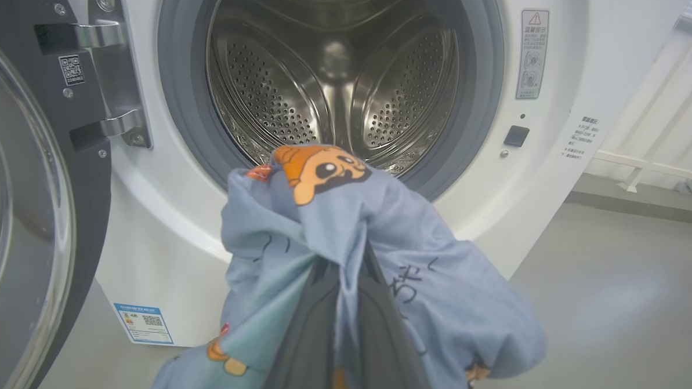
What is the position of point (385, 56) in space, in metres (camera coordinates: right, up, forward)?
(0.083, 0.292, 0.590)

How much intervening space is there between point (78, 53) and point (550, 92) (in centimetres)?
42.6

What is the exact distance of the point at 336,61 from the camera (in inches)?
23.27

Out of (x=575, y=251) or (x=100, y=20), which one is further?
(x=575, y=251)

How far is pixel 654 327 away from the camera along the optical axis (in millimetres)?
714

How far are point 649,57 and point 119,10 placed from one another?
1.601 feet

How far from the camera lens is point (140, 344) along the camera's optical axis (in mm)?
496

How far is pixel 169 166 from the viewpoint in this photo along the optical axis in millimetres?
316

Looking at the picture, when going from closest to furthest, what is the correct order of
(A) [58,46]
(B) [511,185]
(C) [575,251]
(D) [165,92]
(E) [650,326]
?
(A) [58,46]
(D) [165,92]
(B) [511,185]
(E) [650,326]
(C) [575,251]

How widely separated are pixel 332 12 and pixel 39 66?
456 millimetres

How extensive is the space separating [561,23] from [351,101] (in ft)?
1.44

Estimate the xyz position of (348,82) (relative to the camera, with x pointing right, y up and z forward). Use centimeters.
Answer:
(0.5, 24.6, 61.7)

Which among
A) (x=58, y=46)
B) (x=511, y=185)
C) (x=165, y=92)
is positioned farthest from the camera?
(x=511, y=185)

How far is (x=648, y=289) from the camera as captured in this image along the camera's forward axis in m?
0.85

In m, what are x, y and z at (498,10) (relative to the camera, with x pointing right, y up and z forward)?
(0.138, 0.166, 0.244)

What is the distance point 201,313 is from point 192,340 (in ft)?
0.25

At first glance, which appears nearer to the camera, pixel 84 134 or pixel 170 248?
pixel 84 134

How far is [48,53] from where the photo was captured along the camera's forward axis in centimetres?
18.7

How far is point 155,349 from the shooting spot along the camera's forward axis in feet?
1.63

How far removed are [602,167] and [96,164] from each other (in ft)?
6.15

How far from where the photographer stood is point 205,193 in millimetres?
340

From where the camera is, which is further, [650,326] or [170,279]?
[650,326]

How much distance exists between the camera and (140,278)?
0.38m
